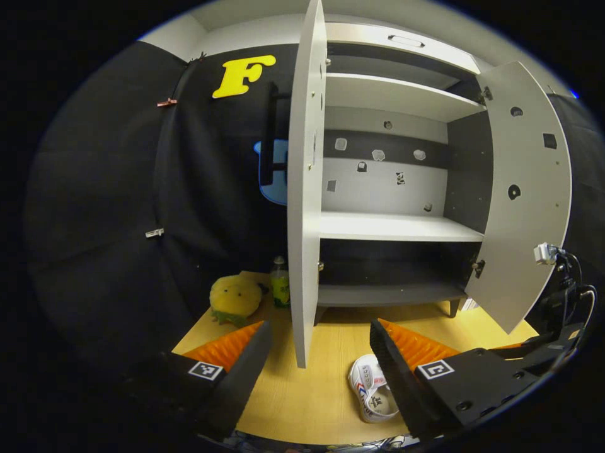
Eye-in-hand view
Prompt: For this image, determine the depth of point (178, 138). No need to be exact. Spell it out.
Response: seventy-two centimetres

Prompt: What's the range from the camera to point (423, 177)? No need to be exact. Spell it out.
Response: sixty-three centimetres

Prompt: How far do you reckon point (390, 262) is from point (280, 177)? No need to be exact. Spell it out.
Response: fifty-five centimetres

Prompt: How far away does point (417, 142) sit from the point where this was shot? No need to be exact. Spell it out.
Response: sixty centimetres

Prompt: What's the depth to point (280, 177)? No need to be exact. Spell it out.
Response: seventy-five centimetres

